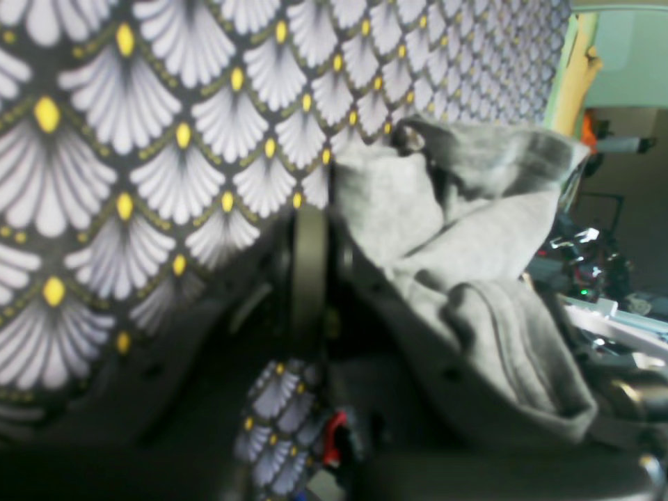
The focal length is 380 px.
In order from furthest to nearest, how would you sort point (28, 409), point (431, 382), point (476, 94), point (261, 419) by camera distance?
1. point (476, 94)
2. point (261, 419)
3. point (28, 409)
4. point (431, 382)

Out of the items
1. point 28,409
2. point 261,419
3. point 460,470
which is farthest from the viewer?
point 261,419

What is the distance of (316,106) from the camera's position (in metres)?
0.162

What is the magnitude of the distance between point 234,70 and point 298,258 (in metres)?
0.069

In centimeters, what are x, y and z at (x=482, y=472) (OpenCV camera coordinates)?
(1.6, 2.4, 4.3)

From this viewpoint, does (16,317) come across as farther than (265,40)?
No

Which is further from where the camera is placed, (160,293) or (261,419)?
(261,419)

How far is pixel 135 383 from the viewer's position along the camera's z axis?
0.059 metres

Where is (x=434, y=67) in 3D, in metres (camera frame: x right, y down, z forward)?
(0.065, -0.119, 0.254)

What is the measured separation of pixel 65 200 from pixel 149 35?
0.048 m

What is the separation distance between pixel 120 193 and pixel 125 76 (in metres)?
0.030

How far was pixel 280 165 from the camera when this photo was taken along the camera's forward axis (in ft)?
0.491

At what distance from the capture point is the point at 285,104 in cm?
14.5

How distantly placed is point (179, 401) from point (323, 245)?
56 mm

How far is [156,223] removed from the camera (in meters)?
0.108

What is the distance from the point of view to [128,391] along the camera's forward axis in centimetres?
5.8

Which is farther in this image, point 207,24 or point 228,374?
point 207,24

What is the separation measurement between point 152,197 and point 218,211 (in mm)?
26

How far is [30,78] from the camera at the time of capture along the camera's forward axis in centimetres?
7.6

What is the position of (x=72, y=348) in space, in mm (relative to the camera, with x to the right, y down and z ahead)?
(-70, 26, 94)

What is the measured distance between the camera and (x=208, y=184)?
0.121m

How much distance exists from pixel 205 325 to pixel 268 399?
116mm

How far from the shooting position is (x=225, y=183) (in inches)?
5.02
